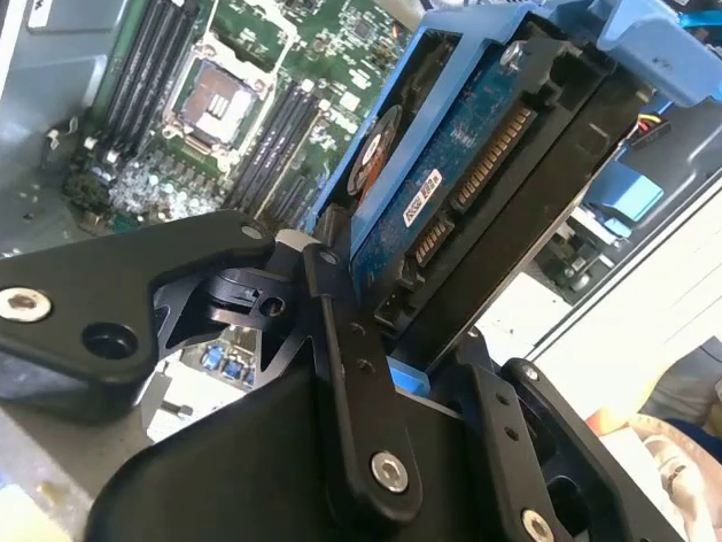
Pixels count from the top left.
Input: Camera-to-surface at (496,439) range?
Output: 8.4 cm
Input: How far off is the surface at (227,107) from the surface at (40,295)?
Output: 37.9 cm
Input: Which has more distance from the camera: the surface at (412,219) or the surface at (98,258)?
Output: The surface at (412,219)
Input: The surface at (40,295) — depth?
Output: 6.8 cm
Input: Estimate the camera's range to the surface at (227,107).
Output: 40.8 cm
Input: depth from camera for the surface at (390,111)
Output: 16.7 cm
